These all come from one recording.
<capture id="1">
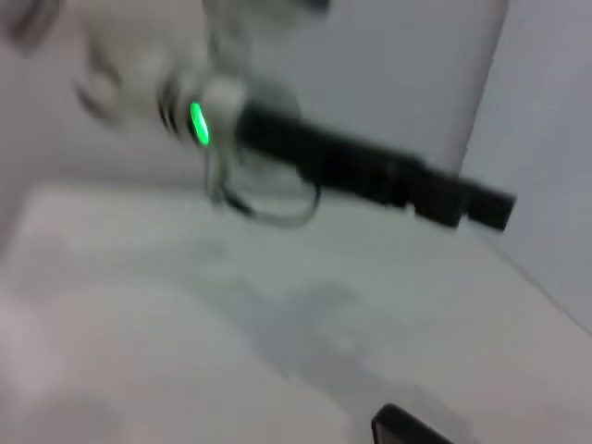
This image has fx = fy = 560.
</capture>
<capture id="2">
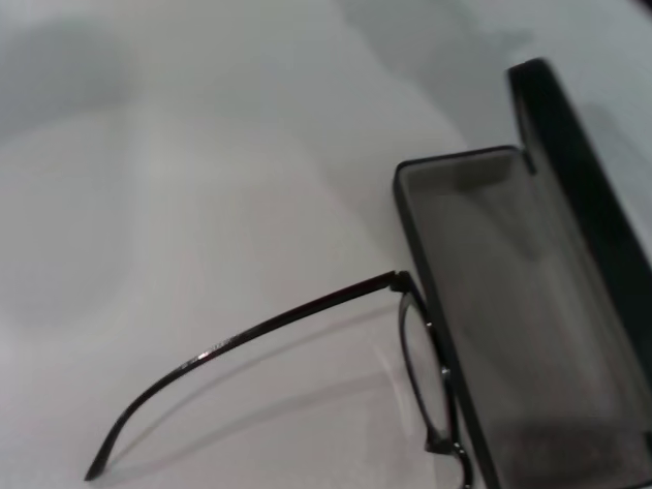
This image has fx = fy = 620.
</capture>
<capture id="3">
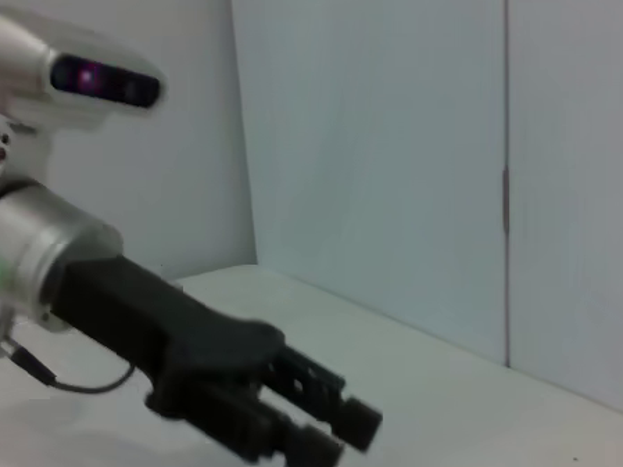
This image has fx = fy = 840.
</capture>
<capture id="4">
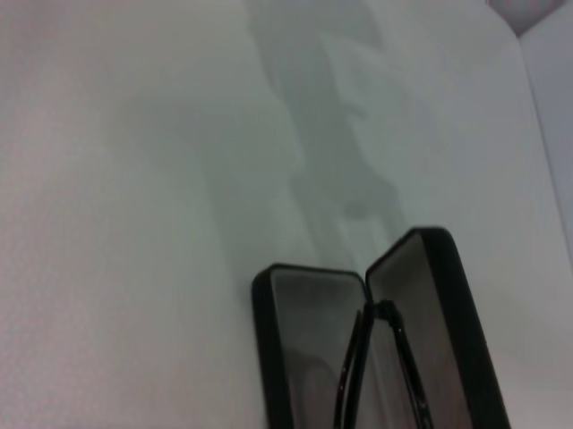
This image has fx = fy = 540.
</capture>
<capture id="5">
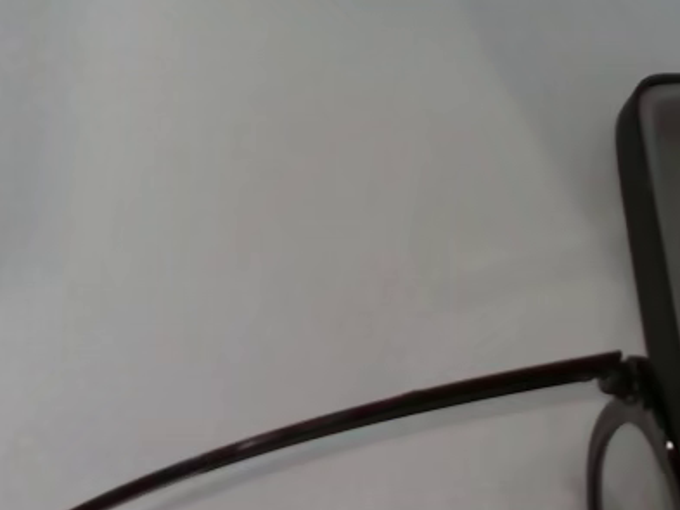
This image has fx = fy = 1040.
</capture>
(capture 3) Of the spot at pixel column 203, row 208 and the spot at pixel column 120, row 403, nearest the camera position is the spot at pixel column 120, row 403.
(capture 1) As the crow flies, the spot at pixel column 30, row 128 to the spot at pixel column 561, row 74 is 58 cm.
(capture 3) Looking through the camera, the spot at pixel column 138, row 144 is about 84 cm away.
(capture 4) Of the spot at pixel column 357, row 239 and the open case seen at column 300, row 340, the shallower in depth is the open case seen at column 300, row 340.
